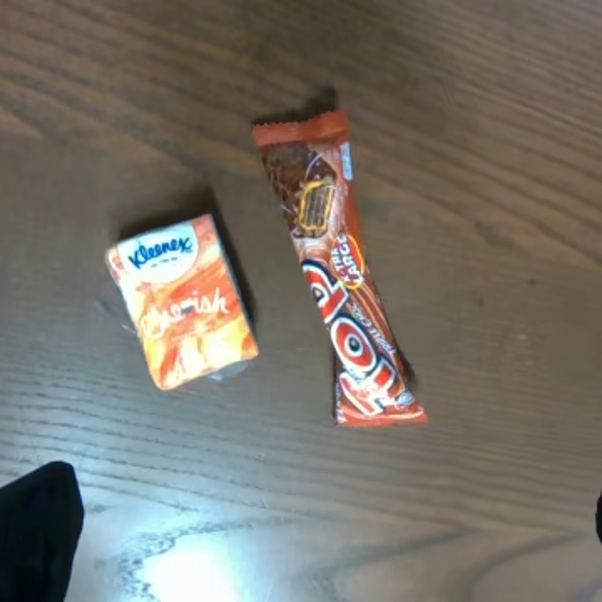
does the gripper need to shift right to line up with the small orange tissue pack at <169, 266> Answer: Nope
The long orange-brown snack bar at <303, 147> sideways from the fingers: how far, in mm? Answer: My estimate is 18mm to the left.
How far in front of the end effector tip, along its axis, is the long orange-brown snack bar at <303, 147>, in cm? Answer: I'd say 21.4cm.
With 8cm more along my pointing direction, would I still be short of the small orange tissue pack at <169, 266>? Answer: Yep
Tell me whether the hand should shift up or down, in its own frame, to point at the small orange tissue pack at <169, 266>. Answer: You'd move down.
